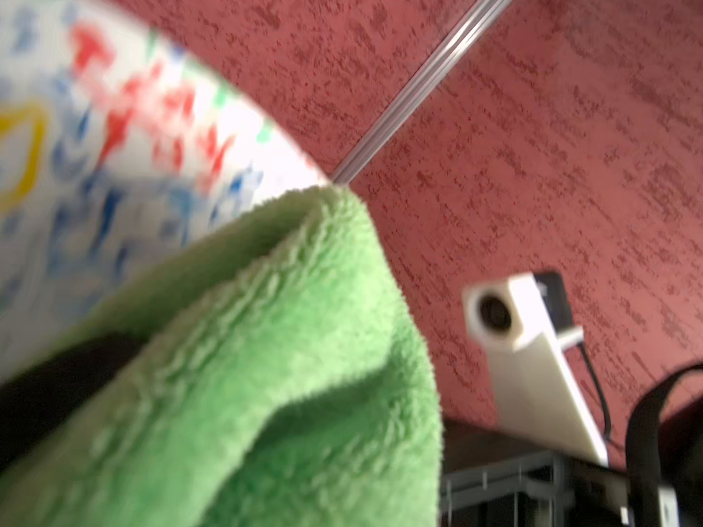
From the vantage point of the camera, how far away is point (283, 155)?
0.324 feet

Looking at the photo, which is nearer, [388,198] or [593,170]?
[593,170]

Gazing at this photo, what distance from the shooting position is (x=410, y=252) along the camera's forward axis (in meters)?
0.717

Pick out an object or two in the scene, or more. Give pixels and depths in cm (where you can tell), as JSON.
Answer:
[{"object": "plate", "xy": [36, 145], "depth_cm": 6.3}, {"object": "cloth", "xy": [267, 371]}]

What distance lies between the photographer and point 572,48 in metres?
0.563

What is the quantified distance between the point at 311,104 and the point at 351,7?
148 millimetres

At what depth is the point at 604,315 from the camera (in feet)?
1.824

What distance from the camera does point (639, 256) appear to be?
0.531 meters

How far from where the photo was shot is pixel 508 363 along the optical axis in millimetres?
172

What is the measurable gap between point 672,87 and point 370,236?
703 mm

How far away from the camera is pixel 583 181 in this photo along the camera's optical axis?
22.15 inches

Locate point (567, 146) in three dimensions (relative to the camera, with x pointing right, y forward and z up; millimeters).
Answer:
(377, 572, 193)

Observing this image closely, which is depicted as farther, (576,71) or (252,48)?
(576,71)

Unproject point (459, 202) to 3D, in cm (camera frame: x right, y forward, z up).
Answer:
(21.9, 66.3, 11.6)

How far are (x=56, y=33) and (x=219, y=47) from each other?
402 mm

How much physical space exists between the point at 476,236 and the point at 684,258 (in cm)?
30.2

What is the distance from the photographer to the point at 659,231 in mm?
518

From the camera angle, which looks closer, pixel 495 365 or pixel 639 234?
pixel 495 365
